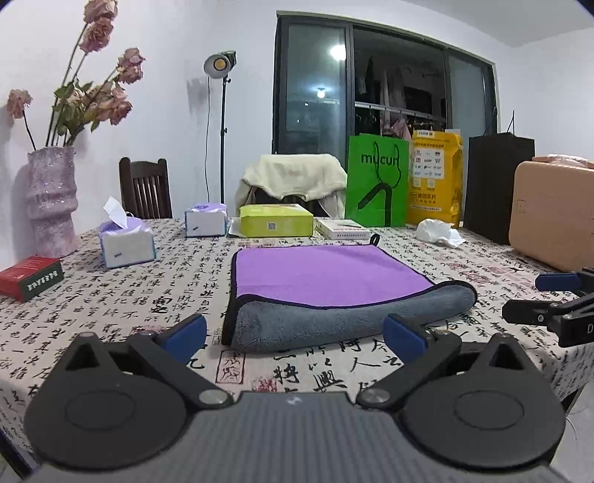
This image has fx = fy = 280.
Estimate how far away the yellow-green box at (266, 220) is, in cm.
63.7
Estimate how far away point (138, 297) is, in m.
0.313
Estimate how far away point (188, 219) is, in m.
0.602
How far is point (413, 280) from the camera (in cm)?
38.4
